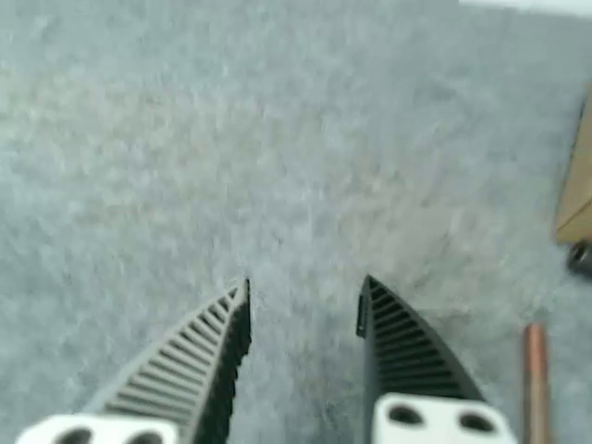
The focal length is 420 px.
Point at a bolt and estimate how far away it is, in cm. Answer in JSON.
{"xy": [534, 371], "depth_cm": 19.0}
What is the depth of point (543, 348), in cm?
19.4
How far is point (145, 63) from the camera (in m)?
0.27
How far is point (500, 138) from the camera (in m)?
0.26
